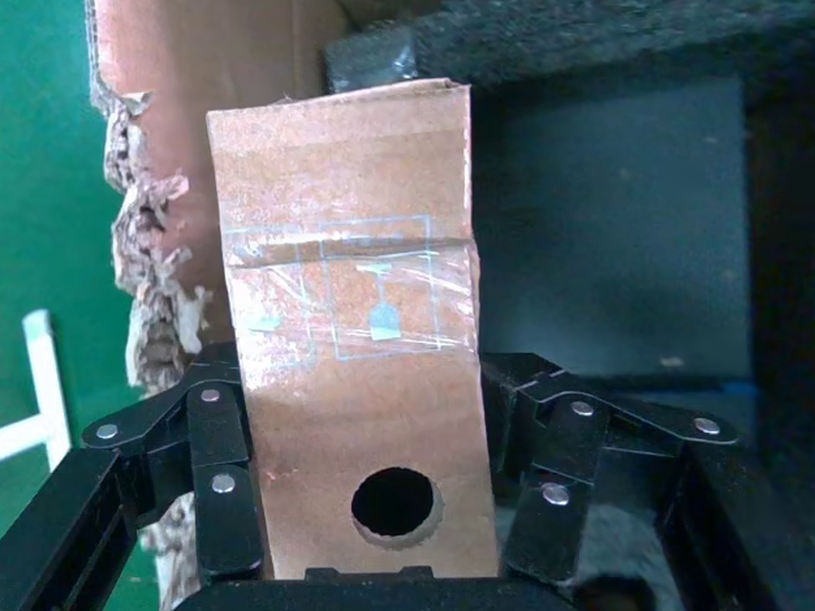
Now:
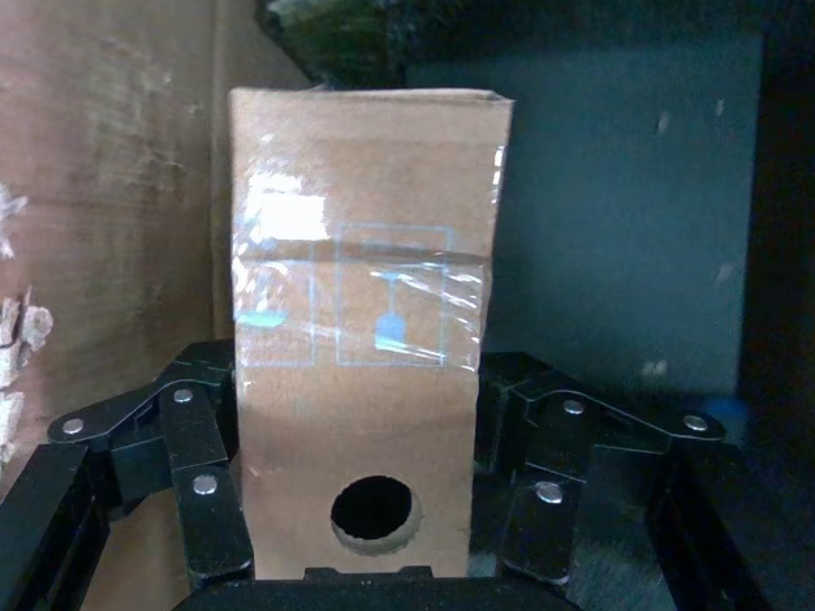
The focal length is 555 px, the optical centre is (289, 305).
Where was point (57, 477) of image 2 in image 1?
on the gripper
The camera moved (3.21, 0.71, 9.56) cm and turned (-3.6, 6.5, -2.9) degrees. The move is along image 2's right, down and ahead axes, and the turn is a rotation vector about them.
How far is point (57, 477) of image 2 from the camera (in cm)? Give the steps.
In image 1: it moves with the camera, so can't triangulate
Depth ≈ 9.9 cm
